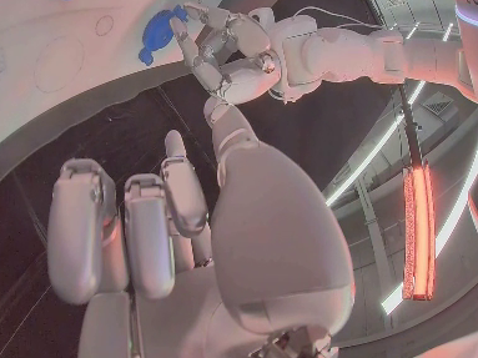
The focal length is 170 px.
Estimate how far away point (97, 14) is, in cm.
12.1
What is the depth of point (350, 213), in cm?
233.0
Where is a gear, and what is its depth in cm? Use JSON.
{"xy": [157, 33], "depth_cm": 21.5}
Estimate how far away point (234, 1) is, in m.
0.34
